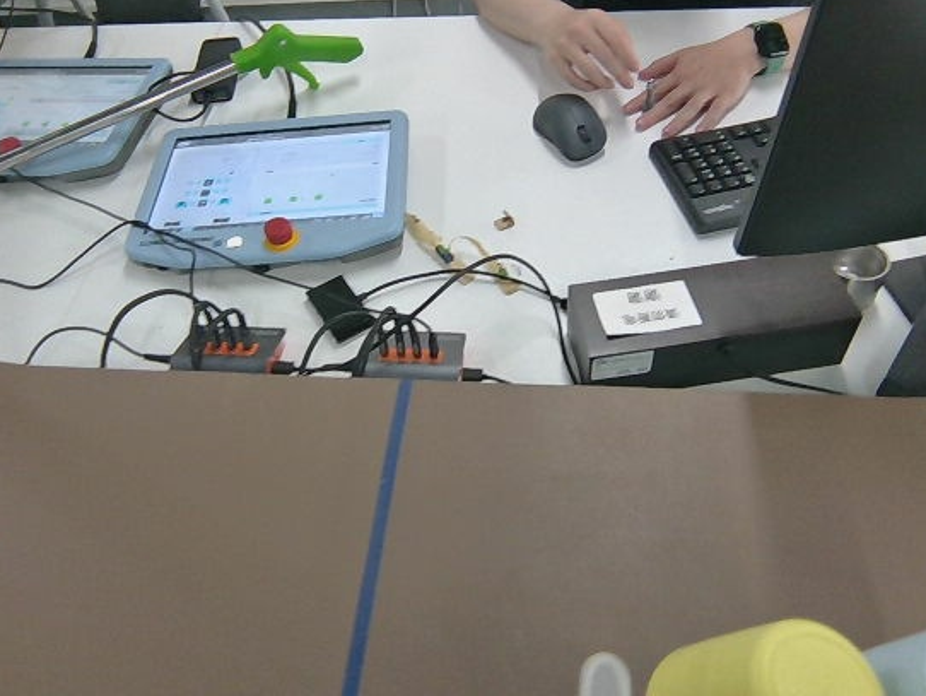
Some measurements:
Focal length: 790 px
Query: Point to the mouse, then give the depth in mm.
Result: (568,129), 893 mm
Query: Find the keyboard and give the pixel.
Result: (725,170)
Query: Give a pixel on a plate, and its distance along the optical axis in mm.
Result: I can't tell, because I don't see any plate.
Query: How far is the white desk seen at (470,91) from where the picture was taken? Tell me briefly.
Result: Roughly 1000 mm.
